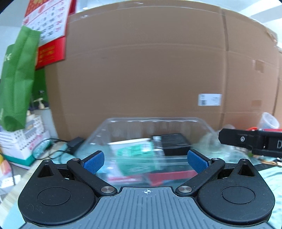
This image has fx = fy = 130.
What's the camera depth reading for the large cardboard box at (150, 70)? 37.3cm.
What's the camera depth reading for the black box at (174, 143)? 32.8cm.
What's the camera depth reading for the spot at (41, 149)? 39.9cm.
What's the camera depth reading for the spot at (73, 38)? 33.9cm.
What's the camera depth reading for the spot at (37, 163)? 33.5cm.
